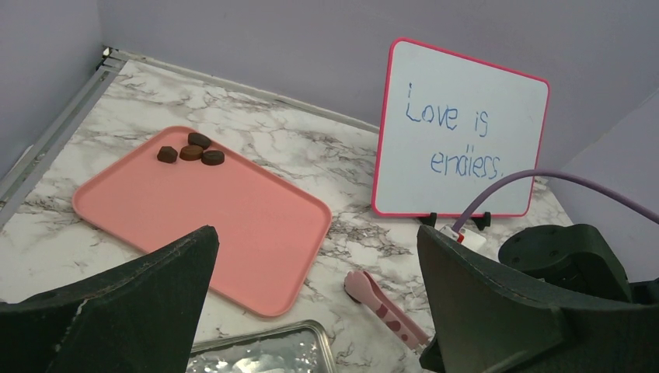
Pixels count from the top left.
**Question:** Is the horizontal gap from the pink tray at pixel (149, 200) to the right edge bigger than half the image width?
(A) yes (B) no
**Answer:** (A)

**Question:** Hooking the pink tray at pixel (149, 200) and towing it leftward across the picture would take it which way, toward the centre or away from the centre?
(A) away from the centre (B) toward the centre
**Answer:** (A)

